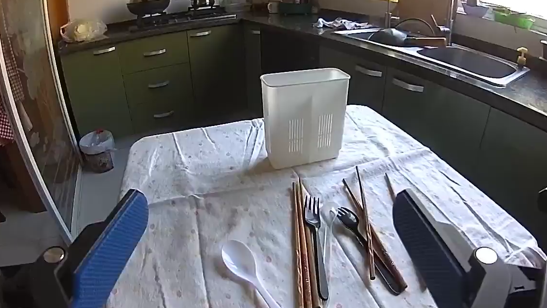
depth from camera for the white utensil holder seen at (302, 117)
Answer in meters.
0.485 m, roughly.
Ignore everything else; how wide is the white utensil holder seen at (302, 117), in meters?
I'd say 0.142 m.
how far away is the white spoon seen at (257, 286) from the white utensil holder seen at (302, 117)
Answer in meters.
About 0.276 m, straight-line.
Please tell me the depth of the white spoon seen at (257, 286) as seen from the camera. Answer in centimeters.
Close to 29.4 cm.
